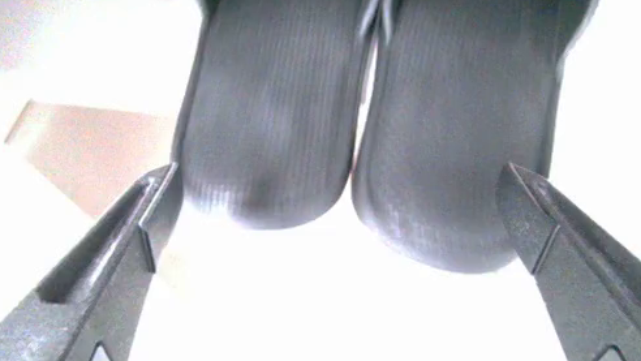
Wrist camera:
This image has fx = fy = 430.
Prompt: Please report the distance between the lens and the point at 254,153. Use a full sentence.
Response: Measured from the camera, the point at 254,153 is 0.175 metres away.

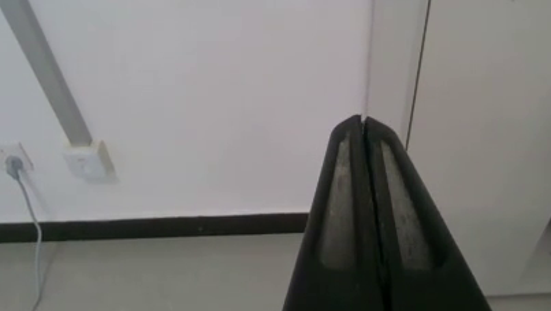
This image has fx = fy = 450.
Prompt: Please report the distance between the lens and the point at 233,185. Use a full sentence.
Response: Measured from the camera, the point at 233,185 is 1.141 metres away.

